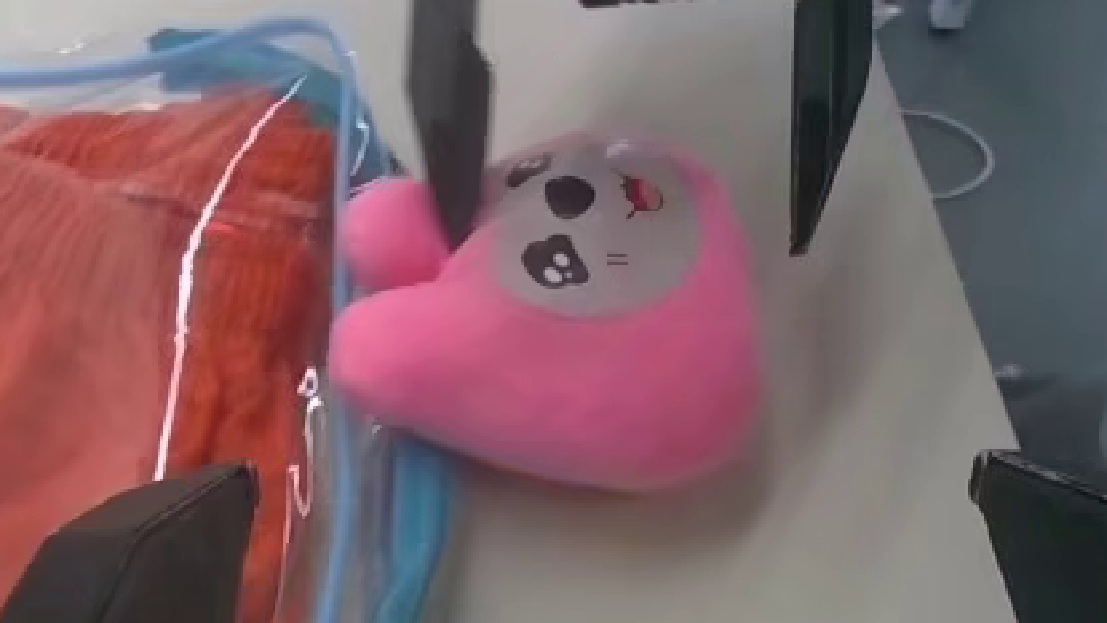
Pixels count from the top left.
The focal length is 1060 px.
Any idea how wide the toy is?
3.3 inches
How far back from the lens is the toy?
8.7 inches
